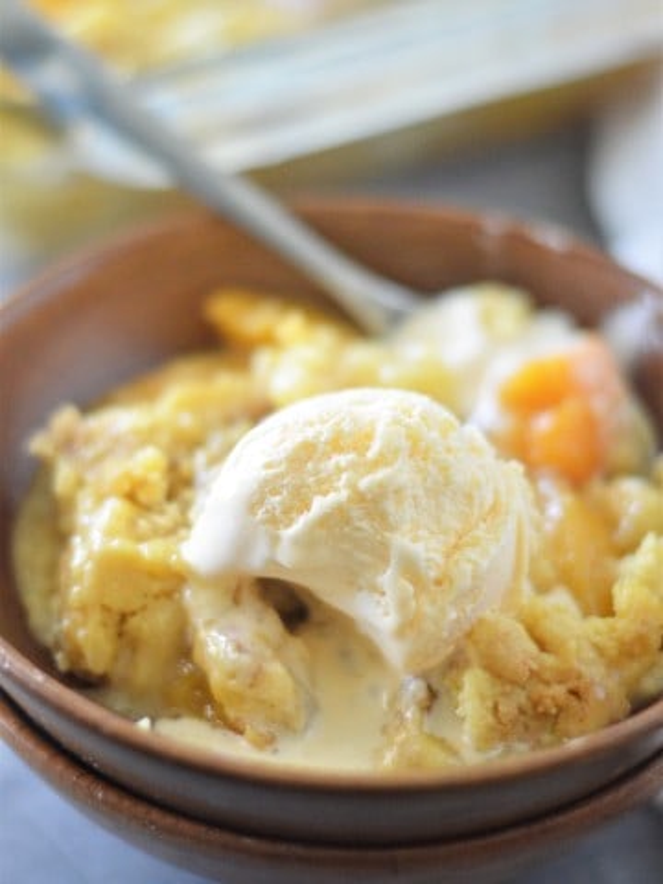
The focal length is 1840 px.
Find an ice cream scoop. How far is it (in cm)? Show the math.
Location: (372, 518)
Edges: (214, 481), (527, 555)
Apparent span = sqrt((527 - 214)^2 + (555 - 481)^2) = 322 px
Actual span ≈ 5.3 cm
Depth = focal length * actual span / apparent span = 1840 * 5.3 / 322 = 30.3 cm
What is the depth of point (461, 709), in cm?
29.5
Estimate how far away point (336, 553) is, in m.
0.299
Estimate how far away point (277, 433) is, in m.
0.311
